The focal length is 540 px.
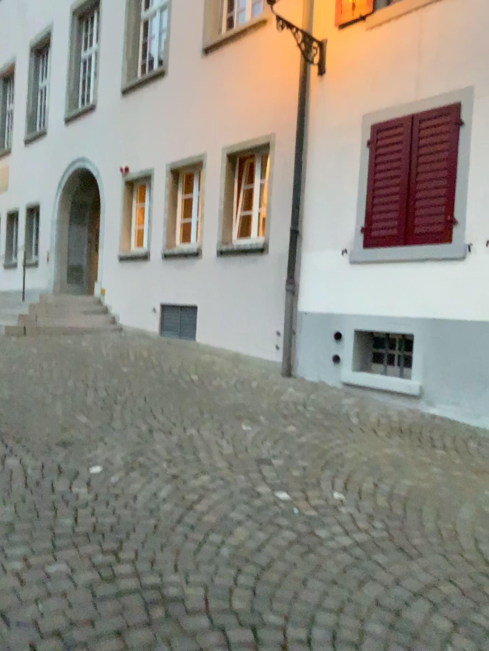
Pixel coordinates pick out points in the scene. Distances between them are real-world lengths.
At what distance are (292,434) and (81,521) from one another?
228 centimetres

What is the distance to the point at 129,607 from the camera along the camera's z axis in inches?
83.3

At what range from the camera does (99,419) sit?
15.8 feet

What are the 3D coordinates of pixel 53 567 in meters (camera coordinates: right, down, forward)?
(-0.83, 1.09, 2.36)

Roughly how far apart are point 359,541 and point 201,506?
2.99ft

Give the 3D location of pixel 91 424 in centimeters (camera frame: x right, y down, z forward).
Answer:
(-130, 91, 464)

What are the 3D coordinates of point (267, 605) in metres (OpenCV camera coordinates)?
(0.10, 1.18, 2.22)

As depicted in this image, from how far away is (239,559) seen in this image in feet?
8.44

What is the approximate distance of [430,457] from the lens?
4.31 m

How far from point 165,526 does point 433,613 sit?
1.35 meters

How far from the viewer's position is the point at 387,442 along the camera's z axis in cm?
467

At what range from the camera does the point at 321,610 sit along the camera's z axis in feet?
7.29

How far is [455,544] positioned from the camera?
289 centimetres

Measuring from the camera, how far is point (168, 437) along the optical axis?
14.5 ft

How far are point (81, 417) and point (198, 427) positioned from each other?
1.07 metres

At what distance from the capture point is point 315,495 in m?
3.43
